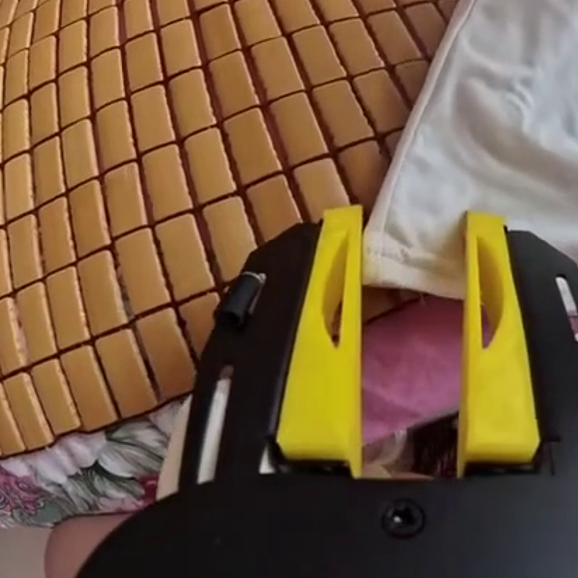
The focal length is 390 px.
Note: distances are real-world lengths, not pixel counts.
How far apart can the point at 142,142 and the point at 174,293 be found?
0.295 feet

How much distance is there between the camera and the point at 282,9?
219mm

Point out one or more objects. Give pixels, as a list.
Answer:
- white short sleeve shirt (567,83)

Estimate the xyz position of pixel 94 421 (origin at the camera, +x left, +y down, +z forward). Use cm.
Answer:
(10.8, 7.3, 20.7)

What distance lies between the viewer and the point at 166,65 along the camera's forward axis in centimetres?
22.5

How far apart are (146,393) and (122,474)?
6.1 cm

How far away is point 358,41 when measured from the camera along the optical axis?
210 mm

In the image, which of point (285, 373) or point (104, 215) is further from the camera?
point (104, 215)

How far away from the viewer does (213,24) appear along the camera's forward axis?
0.735 feet

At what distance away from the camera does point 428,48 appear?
203 millimetres

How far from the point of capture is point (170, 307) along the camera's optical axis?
0.678ft

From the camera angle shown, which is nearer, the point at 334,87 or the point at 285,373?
the point at 285,373

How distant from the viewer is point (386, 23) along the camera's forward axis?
0.684 feet

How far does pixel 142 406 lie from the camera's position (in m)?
0.21

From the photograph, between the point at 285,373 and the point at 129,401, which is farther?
the point at 129,401

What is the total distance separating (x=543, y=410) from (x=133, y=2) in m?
0.33

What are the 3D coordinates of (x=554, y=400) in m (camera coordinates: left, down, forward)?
(-0.047, 0.023, 0.062)

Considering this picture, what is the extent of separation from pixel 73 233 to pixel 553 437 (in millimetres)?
243
